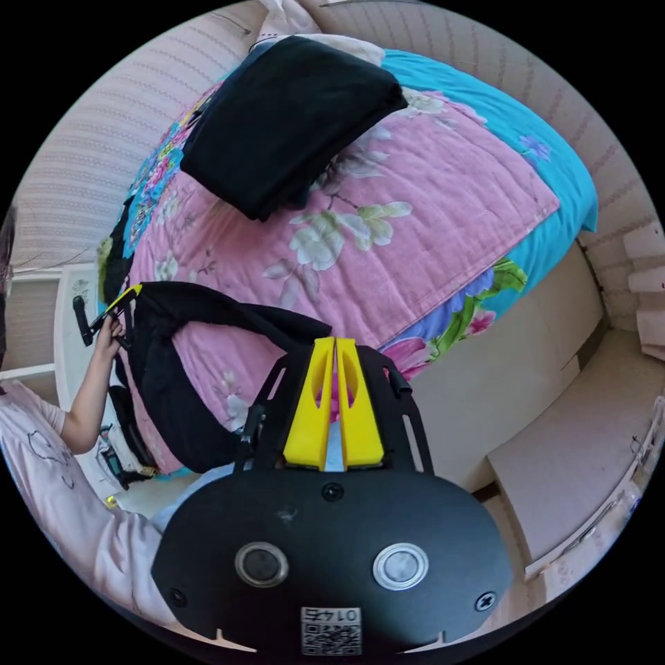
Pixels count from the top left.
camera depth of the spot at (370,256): 10 inches.
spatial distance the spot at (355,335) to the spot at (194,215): 20 inches.
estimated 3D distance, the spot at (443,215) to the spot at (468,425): 33 inches.
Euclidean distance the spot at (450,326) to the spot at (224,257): 16 inches.
